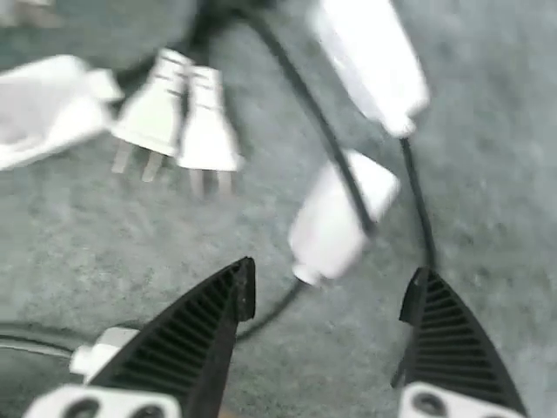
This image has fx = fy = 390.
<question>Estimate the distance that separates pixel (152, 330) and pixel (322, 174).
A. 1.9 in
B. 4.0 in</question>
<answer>B</answer>
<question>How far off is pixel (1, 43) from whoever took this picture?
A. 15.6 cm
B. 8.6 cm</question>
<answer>A</answer>
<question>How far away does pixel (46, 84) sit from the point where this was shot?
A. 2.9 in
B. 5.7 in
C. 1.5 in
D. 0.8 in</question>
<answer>B</answer>
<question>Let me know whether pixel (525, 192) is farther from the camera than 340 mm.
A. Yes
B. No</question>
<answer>B</answer>
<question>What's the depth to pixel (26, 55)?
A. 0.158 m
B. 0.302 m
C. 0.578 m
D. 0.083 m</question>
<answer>A</answer>
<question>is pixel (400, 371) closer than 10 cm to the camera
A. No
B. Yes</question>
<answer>A</answer>
